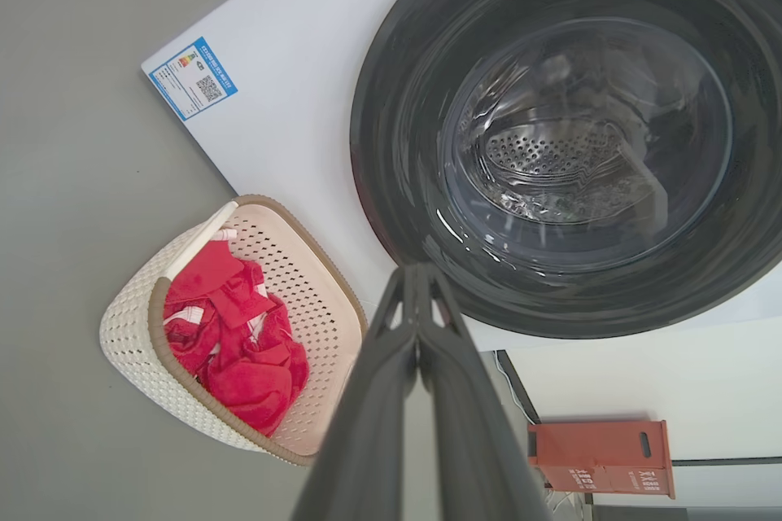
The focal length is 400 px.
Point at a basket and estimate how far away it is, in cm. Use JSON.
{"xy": [277, 243], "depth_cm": 56.3}
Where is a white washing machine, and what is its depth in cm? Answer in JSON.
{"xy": [605, 120], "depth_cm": 46.5}
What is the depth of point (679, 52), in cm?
37.3
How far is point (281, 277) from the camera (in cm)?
60.7
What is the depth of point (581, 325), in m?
0.58
